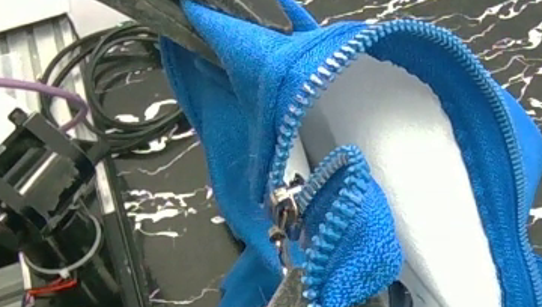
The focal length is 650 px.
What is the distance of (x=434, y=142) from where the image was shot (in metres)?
0.160

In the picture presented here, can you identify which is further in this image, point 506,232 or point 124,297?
point 124,297

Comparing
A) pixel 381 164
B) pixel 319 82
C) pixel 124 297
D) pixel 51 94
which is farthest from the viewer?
pixel 51 94

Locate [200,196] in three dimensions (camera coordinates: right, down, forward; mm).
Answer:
(-63, 41, 624)

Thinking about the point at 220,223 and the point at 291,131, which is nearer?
the point at 291,131

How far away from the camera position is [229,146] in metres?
0.187

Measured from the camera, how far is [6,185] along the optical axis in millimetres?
474

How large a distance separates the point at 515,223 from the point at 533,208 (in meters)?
0.443

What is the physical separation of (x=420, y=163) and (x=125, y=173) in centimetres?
52.9

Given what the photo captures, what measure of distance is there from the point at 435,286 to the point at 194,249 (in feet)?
1.485

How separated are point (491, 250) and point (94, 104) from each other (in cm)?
60.6

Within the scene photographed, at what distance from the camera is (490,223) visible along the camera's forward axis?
6.41 inches

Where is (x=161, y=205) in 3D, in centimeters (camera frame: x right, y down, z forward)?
(-9.9, 4.9, 62.4)

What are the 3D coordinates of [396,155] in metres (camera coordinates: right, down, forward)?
(0.030, 0.001, 0.155)

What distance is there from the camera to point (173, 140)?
0.674m

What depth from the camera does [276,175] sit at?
13.7cm

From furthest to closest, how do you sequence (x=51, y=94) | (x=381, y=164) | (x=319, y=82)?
(x=51, y=94), (x=381, y=164), (x=319, y=82)

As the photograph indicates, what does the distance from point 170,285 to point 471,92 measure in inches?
17.73

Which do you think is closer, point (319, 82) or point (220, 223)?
point (319, 82)

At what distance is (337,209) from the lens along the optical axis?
0.121 m

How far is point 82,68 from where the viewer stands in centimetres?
76.2

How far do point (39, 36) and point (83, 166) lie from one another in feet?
1.149

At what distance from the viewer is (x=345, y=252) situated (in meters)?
0.119
